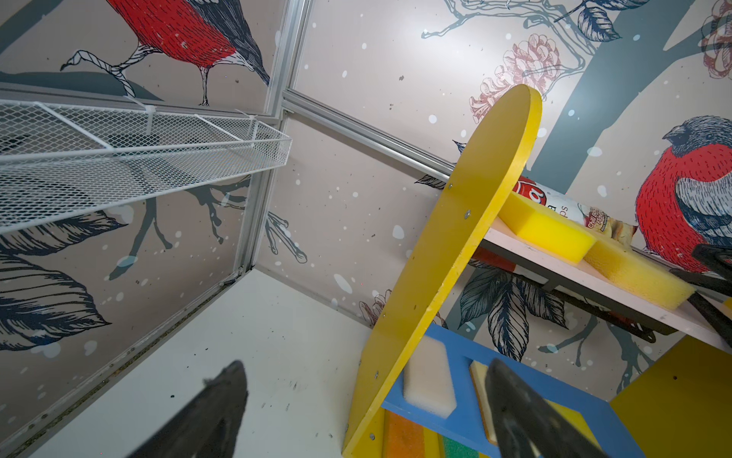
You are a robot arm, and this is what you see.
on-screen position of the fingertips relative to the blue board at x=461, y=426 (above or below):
Above
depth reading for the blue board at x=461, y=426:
36.7 cm
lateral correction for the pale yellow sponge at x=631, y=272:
Right
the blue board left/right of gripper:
Right
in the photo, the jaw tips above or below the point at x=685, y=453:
Above
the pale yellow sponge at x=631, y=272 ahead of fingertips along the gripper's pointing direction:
15.1 cm
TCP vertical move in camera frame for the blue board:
Down
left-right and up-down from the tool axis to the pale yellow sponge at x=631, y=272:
Right 27.9 cm / down 7.4 cm
